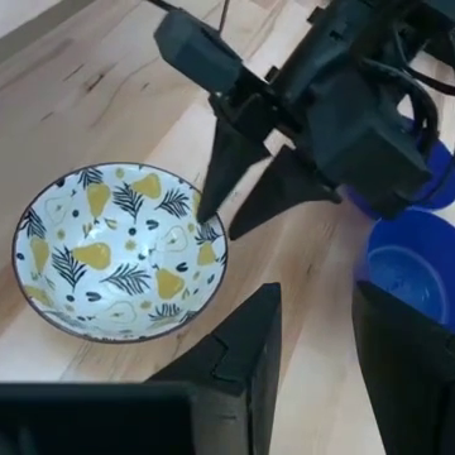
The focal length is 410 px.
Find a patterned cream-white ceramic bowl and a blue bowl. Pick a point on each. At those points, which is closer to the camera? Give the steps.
Patterned cream-white ceramic bowl: at (121, 263), depth ≈ 28.9 cm
Blue bowl: at (422, 263), depth ≈ 39.0 cm
Comparison: 28.9 < 39.0
Closer: patterned cream-white ceramic bowl
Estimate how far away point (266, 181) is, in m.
0.267
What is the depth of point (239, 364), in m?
0.063
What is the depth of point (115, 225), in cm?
29.3
